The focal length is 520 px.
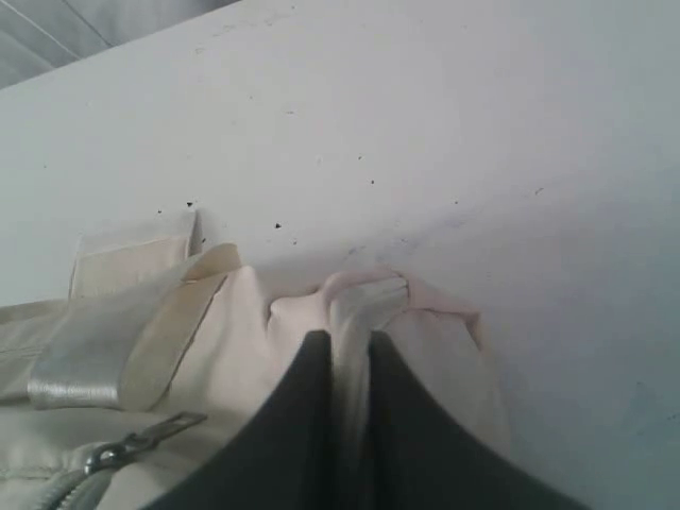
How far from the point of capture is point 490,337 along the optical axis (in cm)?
31.8

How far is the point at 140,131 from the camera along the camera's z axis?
479mm

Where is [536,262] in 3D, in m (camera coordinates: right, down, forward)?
(0.122, 0.019, 0.325)

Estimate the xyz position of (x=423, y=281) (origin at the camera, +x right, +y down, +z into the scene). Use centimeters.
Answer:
(5.3, 3.0, 32.8)

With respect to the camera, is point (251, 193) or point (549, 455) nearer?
point (549, 455)

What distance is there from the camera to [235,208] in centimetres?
41.4

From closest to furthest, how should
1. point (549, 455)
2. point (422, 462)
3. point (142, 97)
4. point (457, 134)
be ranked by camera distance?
point (422, 462) < point (549, 455) < point (457, 134) < point (142, 97)

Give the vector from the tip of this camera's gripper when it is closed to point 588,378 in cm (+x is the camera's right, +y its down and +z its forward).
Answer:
(13.7, 4.8, 17.4)

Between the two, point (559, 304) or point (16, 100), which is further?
point (16, 100)

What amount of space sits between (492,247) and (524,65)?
5.51 inches

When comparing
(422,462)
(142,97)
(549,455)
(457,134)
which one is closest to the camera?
(422,462)

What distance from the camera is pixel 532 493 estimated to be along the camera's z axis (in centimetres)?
6.0

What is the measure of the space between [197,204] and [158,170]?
2.26 inches

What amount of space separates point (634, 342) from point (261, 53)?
364 mm

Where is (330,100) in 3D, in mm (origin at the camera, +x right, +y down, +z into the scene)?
(-6, -107, 424)

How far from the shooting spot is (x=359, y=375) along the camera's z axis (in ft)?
0.318

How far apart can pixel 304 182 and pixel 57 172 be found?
25.3cm

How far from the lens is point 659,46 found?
352 millimetres

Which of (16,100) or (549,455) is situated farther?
(16,100)

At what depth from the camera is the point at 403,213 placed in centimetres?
36.7

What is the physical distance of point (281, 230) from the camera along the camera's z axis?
393 millimetres

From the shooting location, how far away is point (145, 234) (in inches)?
16.99

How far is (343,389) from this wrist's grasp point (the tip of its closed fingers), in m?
0.023

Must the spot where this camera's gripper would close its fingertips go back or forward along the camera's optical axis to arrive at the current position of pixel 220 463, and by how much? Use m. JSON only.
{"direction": "back", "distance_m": 0.051}

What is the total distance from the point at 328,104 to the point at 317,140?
33mm

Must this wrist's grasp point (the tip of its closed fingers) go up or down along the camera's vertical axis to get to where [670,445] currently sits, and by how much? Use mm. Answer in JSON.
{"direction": "down", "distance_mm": 76}

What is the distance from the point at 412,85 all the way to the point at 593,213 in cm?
16.2
